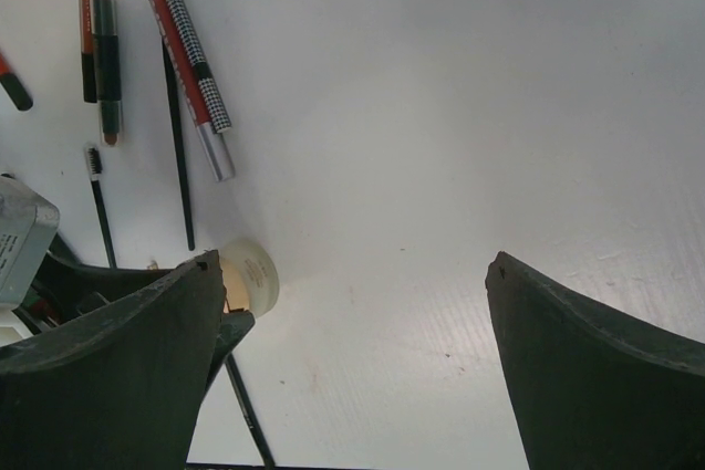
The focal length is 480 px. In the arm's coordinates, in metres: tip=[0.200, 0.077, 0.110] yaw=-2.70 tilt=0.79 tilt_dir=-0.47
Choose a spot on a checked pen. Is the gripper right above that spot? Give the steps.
Checked pen: at (196, 59)
Spot straight below the gripper: (469, 185)
Offset right in the image ≈ -0.185 m
Offset up in the image ≈ 0.060 m
Image right, in the arm's axes = (cos(yaw), sin(yaw)) = (cos(-2.70), sin(-2.70)) = (-0.904, -0.427)
Image up, in the arm's axes = (-sin(yaw), cos(yaw)) = (0.427, -0.904)
Move = offset right · image right + offset up · image up = -0.185 · (-0.904, -0.427) + 0.060 · (0.427, -0.904) = (0.193, 0.025) m
Target = tip + move = (0.200, 0.077) + (0.193, 0.025) = (0.393, 0.102) m
Length of the move = √(0.193² + 0.025²) = 0.195 m
Lined up (within 0.02 m)? 0.195 ≥ 0.02, so no
